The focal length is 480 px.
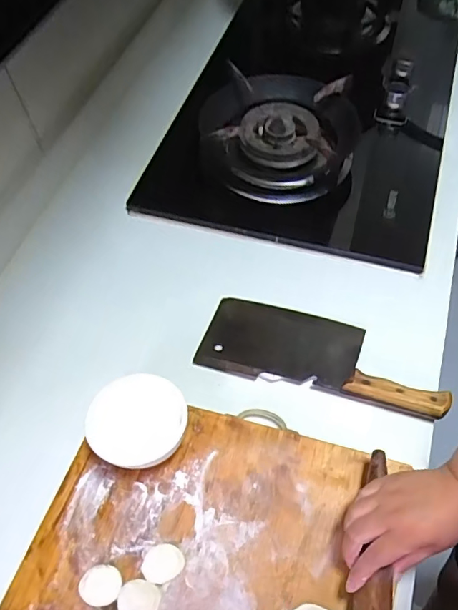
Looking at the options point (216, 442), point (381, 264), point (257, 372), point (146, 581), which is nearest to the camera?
point (146, 581)

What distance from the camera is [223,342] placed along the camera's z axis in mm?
615

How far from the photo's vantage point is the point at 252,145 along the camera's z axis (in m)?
0.766

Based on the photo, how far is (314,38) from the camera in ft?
3.471

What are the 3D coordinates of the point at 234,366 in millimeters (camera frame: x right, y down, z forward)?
(9, 80, 587)

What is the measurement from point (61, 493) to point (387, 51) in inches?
37.32

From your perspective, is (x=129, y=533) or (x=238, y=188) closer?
(x=129, y=533)

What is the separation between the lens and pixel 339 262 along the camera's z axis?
0.694 m

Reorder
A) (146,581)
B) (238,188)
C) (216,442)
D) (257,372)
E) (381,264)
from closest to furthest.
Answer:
(146,581) < (216,442) < (257,372) < (381,264) < (238,188)

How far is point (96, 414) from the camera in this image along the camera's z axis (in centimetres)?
48.2

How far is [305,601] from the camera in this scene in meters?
0.405

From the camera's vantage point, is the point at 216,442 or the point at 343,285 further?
the point at 343,285

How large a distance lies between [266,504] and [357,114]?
0.666 metres

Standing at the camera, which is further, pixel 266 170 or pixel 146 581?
pixel 266 170

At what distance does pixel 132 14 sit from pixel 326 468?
1314 mm

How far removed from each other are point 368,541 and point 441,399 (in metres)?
0.208

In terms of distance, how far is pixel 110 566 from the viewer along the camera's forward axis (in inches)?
17.26

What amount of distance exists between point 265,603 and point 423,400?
10.91 inches

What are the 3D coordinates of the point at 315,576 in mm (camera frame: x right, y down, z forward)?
(82, 261, 418)

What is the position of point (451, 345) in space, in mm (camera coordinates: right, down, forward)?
(811, 154, 1660)

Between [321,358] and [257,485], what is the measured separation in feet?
0.598

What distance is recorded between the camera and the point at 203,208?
783 millimetres

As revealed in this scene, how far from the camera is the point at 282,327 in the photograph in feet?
2.020
